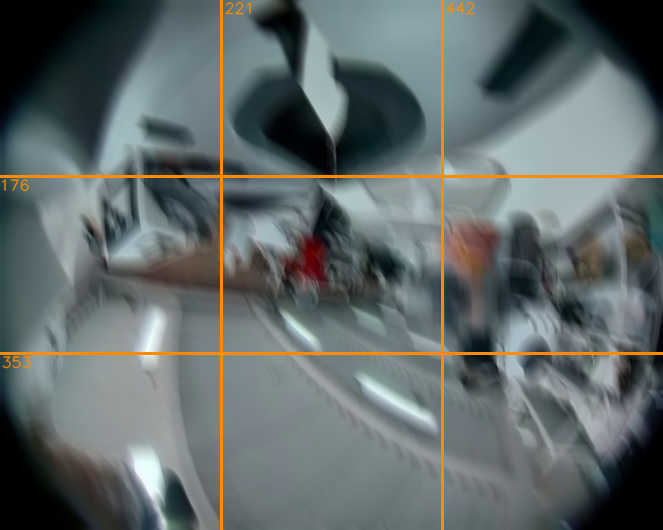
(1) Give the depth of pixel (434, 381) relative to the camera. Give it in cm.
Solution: Roughly 252 cm
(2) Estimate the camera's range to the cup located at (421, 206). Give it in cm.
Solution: Roughly 36 cm
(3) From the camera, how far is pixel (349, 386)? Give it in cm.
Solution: Roughly 227 cm
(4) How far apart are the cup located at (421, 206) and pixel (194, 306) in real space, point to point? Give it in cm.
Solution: Roughly 447 cm
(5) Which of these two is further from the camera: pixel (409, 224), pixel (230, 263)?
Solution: Pixel (230, 263)
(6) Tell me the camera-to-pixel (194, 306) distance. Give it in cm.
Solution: Roughly 295 cm
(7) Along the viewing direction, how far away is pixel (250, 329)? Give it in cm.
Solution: Roughly 311 cm
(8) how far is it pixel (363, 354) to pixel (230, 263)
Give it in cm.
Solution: Roughly 369 cm
